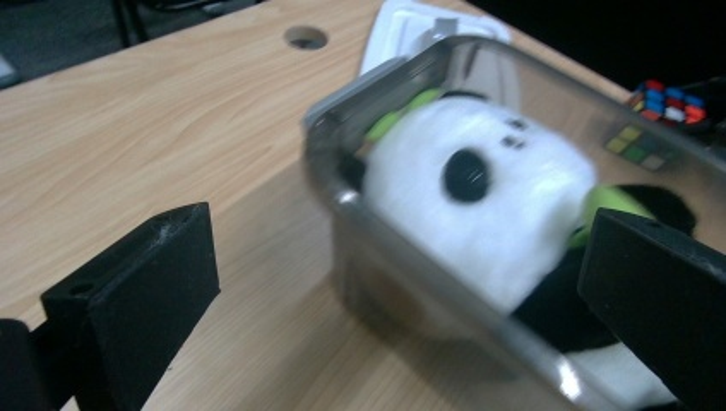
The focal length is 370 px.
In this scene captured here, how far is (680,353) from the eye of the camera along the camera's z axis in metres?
0.07

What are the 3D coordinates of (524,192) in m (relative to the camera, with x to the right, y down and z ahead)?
(0.069, -0.006, 0.159)

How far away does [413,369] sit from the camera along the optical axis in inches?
9.06

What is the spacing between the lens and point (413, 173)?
0.547ft

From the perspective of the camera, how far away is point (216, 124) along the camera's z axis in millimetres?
325

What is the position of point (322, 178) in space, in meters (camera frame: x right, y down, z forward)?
(-0.016, -0.010, 0.143)

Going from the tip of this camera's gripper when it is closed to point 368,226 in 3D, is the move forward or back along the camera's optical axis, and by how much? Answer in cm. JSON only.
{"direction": "forward", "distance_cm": 2.1}

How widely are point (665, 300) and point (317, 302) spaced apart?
20.2 cm

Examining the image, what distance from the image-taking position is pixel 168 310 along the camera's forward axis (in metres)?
0.07

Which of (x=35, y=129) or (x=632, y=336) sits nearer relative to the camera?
(x=632, y=336)

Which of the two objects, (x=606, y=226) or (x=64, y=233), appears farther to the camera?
(x=64, y=233)

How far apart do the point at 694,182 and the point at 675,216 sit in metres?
0.03

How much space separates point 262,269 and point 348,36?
1.005ft

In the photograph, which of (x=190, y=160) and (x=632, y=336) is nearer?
(x=632, y=336)

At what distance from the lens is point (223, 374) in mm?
214

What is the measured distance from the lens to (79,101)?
12.50 inches

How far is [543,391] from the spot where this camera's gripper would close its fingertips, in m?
0.07

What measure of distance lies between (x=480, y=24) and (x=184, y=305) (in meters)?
0.51

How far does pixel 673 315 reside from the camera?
68mm

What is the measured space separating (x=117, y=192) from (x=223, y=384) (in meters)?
0.16

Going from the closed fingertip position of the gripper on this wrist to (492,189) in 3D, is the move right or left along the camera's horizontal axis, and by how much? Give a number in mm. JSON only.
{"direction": "right", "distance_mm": 46}

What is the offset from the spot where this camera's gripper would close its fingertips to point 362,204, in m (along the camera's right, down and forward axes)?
(-0.010, -0.008, 0.026)

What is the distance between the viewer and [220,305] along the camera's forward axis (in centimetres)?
23.6

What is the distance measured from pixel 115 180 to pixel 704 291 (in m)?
0.33

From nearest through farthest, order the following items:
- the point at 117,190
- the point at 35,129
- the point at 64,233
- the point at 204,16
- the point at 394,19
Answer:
1. the point at 64,233
2. the point at 117,190
3. the point at 35,129
4. the point at 394,19
5. the point at 204,16

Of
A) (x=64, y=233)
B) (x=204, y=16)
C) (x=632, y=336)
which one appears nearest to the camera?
(x=632, y=336)

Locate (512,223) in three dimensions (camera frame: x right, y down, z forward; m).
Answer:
(0.062, 0.007, 0.153)
